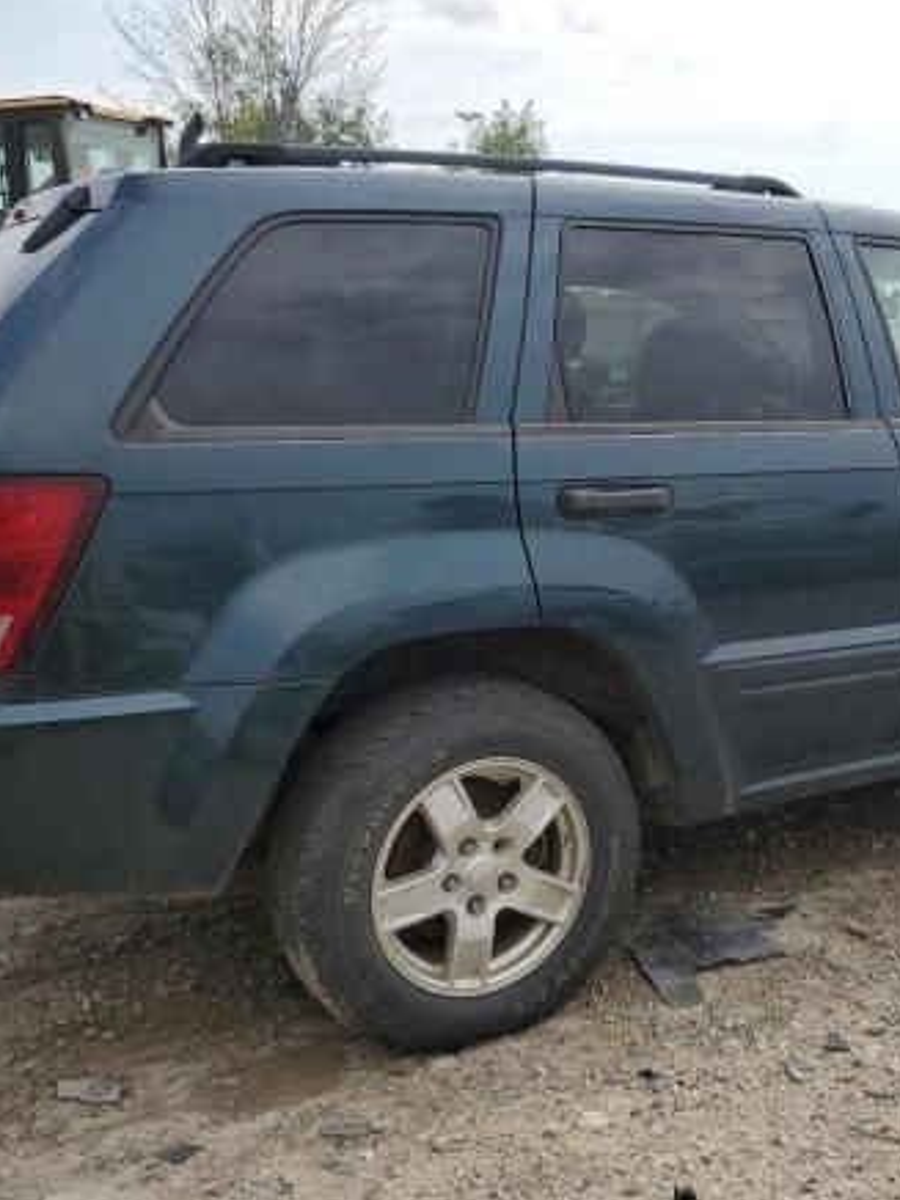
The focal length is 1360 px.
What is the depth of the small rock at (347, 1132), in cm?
268.4
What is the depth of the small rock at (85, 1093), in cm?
283.2
